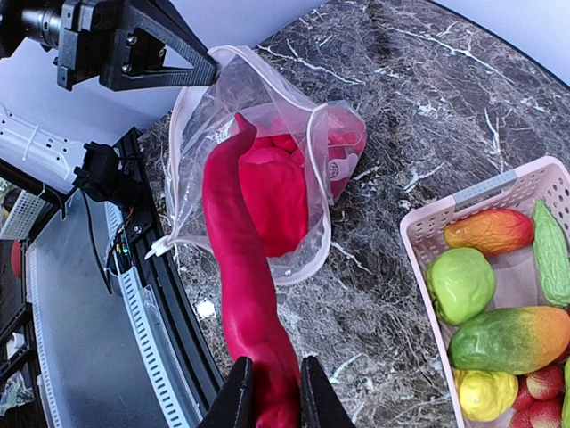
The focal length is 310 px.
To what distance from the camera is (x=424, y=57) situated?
17.21 inches

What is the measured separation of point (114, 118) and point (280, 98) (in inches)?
24.26

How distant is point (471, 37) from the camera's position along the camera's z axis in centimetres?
41.4

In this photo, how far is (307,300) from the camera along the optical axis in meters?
0.370

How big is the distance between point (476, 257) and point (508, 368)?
11.2cm

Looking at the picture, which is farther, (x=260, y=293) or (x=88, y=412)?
(x=88, y=412)

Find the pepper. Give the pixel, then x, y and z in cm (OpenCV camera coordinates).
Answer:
[240,267], at (-1.3, 2.0, 11.3)

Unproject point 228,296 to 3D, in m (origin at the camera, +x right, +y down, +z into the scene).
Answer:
(-0.018, 0.030, 0.107)

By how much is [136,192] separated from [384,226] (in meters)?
0.442

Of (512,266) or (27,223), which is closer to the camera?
(512,266)

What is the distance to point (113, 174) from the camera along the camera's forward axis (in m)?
0.476

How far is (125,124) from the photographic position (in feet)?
2.164

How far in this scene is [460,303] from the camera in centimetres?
23.9

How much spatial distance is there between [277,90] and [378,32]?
18.40 inches

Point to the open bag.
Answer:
[294, 152]

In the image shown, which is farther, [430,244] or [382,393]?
[430,244]

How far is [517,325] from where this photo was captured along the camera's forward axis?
7.41 inches

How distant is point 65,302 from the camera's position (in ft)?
1.811

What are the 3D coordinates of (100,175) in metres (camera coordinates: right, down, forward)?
(-0.292, -0.065, 0.445)
